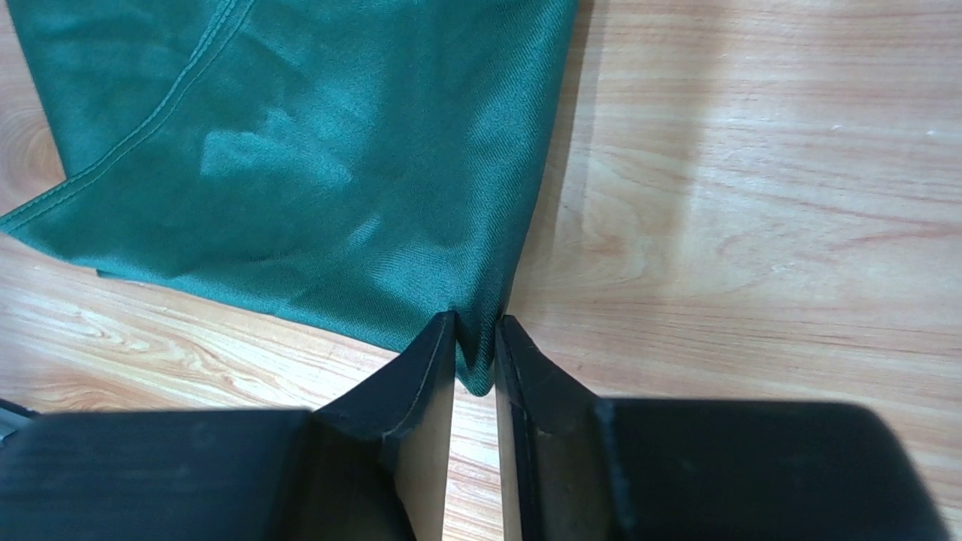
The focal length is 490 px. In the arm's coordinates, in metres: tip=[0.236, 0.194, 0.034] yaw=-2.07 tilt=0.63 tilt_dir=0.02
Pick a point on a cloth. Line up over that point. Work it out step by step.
Cloth: at (302, 137)
Spot straight below the gripper: (483, 311)
Offset right in the picture ≈ -0.068 m
Offset up in the picture ≈ 0.053 m
Picture right, in the arm's axes = (cos(yaw), sin(yaw)) = (cos(-2.07), sin(-2.07)) = (-0.479, -0.878)
Picture up, in the arm's axes = (-sin(yaw), cos(yaw)) = (0.878, -0.479)
Move = offset right * picture right + offset up * picture up = -0.068 * (-0.479, -0.878) + 0.053 * (0.878, -0.479) = (0.079, 0.034) m
New position = tip + move = (0.236, 0.194) + (0.079, 0.034) = (0.315, 0.228) m
Length of the move = sqrt(0.079^2 + 0.034^2) = 0.086 m
Lined up before the move (within 0.02 m)? 0.086 >= 0.02, so no
